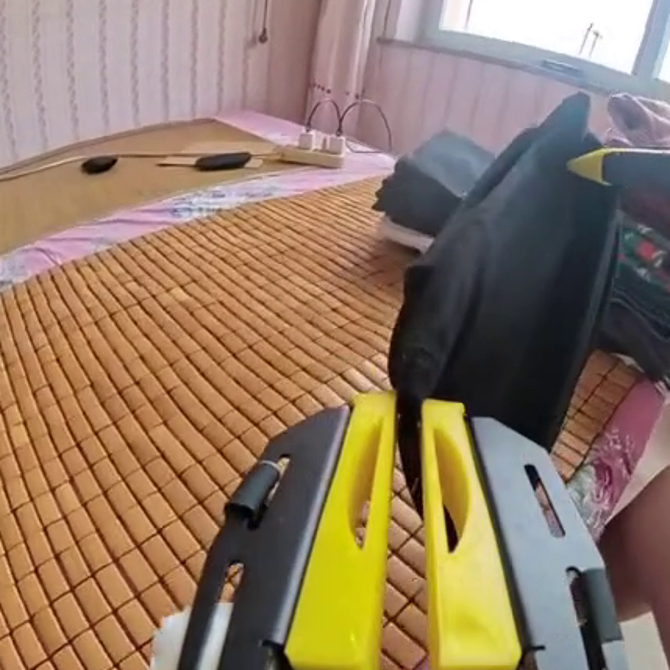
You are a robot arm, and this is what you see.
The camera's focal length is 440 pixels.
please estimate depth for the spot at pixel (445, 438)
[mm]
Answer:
Close to 99 millimeters.
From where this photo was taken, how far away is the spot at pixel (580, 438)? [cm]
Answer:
Somewhere near 45.0 centimeters.
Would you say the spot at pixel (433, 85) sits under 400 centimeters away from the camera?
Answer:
yep
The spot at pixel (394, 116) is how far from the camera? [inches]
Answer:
It's 73.8 inches away.
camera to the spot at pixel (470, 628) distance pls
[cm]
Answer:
The camera is 5.6 centimeters from the spot at pixel (470, 628).
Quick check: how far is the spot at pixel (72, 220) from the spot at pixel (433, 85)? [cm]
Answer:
About 148.5 centimeters.
